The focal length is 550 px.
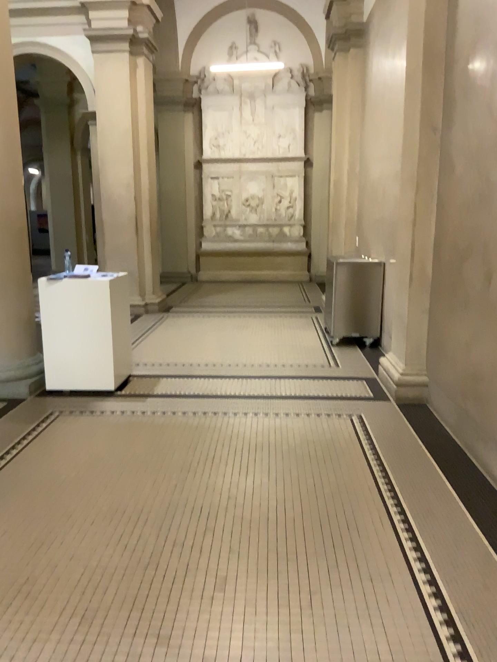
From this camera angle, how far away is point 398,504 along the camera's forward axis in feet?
9.55

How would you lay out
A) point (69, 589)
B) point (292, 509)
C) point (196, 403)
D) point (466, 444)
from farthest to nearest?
point (196, 403)
point (466, 444)
point (292, 509)
point (69, 589)

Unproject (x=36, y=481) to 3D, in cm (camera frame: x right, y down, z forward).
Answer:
(-121, 90, 318)

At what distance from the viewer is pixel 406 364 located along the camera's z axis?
468cm

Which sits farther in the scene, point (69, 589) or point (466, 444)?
point (466, 444)

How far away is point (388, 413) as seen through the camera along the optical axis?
4328mm

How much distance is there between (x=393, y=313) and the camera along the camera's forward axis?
15.6 ft

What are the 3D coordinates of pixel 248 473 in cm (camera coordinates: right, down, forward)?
(1, 89, 329)

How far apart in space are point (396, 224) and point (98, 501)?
3.20 metres

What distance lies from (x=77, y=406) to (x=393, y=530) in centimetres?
280

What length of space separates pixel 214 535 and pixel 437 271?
2703mm

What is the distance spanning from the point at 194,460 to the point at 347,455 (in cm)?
97

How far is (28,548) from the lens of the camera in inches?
99.4

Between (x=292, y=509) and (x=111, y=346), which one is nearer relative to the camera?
(x=292, y=509)

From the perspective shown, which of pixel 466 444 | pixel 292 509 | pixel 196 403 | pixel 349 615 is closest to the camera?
pixel 349 615

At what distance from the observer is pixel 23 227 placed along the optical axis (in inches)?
189

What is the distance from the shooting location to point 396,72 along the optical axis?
4914 millimetres

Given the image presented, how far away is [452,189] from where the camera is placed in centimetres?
388

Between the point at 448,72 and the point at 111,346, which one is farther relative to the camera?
the point at 111,346

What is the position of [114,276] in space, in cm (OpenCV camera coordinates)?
(-115, -41, 477)

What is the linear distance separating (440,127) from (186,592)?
3.63 m

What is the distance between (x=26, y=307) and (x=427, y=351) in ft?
11.4

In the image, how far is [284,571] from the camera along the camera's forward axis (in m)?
2.37
